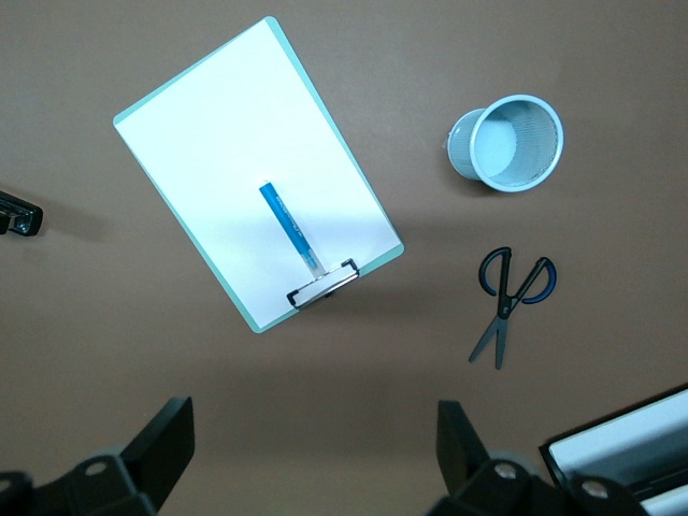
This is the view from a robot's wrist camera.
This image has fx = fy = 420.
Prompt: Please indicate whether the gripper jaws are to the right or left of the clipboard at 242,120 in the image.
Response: right

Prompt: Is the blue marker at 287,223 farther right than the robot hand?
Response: nope

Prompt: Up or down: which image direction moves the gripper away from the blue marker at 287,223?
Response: down

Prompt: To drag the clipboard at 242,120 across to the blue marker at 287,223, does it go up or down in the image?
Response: down

